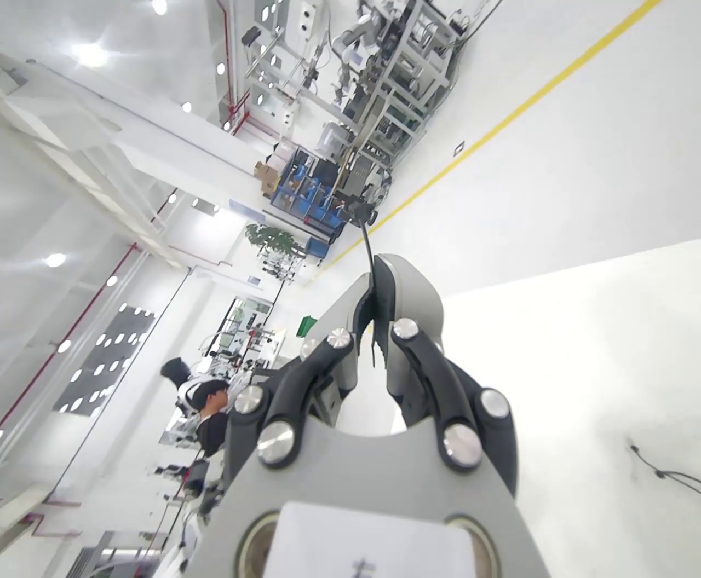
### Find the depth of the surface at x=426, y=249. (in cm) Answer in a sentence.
The distance from the camera to the surface at x=426, y=249 is 202.2 cm.

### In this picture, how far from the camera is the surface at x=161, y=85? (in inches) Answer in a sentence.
The surface at x=161, y=85 is at a depth of 193.2 in.

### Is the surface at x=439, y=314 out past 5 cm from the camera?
Yep.

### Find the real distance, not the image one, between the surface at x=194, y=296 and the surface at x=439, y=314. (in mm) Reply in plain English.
Straight-line distance, the surface at x=194, y=296 to the surface at x=439, y=314: 7918 mm.

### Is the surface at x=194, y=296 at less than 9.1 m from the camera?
Yep.

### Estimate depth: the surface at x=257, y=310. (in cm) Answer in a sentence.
The camera is separated from the surface at x=257, y=310 by 661.6 cm.

